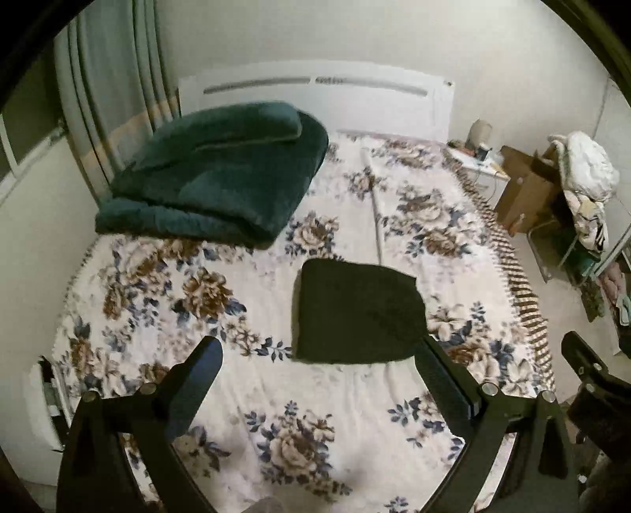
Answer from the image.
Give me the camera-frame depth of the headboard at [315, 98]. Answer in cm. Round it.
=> ~110 cm
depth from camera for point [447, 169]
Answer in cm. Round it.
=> ~100 cm
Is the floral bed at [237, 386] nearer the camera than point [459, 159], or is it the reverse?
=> The floral bed at [237, 386]
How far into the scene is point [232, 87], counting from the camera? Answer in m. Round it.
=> ~1.05 m
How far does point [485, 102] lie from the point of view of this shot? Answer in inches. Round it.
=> ~39 in
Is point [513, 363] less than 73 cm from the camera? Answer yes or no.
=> Yes
